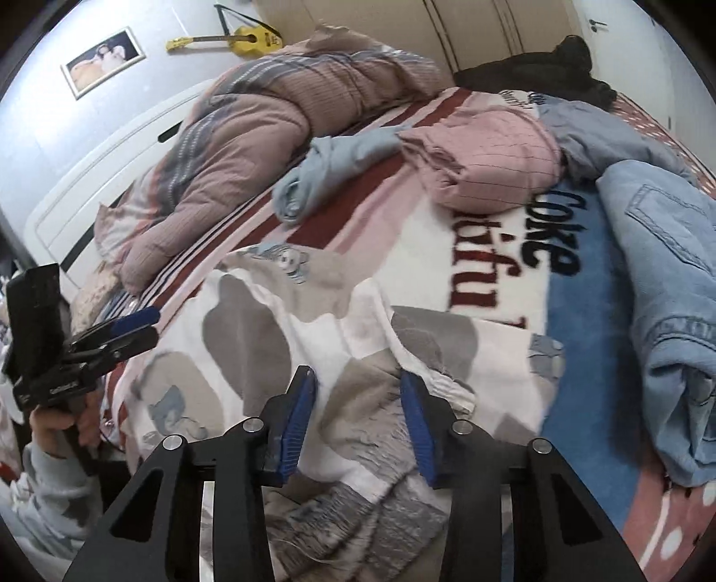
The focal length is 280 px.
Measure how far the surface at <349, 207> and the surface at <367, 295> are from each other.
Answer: Somewhere around 21.9 centimeters.
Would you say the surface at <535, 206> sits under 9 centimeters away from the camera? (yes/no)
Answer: no
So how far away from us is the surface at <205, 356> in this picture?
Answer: 17.0 centimeters from the camera.
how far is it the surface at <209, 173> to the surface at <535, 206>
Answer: Close to 73.4 centimeters.
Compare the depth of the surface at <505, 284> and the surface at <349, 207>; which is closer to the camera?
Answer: The surface at <505, 284>, by the look of it.
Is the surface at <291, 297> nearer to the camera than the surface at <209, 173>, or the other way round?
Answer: The surface at <291, 297> is closer to the camera.
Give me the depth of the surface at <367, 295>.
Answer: Estimated at 14.2 centimeters.
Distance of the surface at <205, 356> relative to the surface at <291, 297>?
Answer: Approximately 8.0 centimeters.
